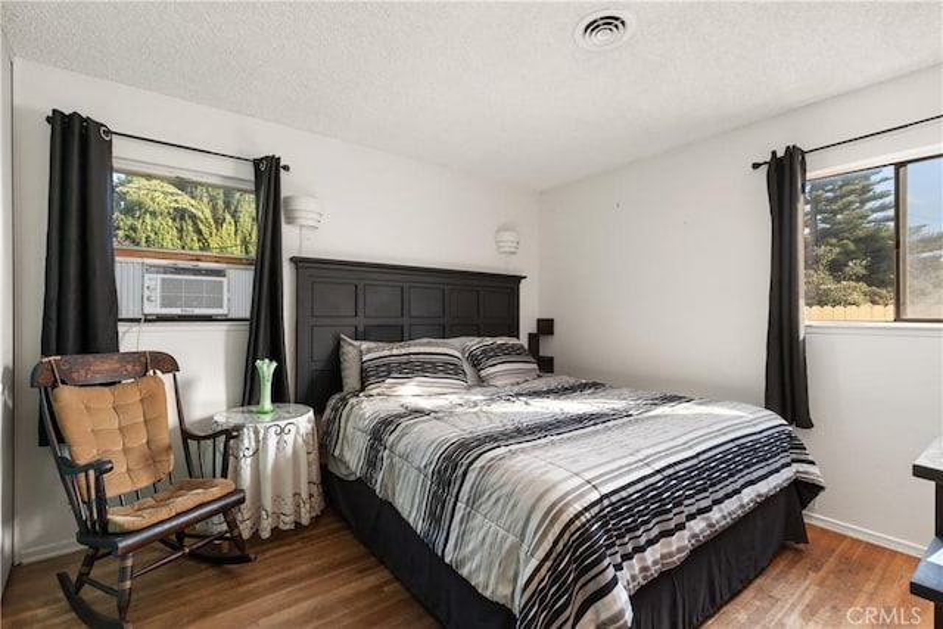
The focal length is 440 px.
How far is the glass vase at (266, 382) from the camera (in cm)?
253.1
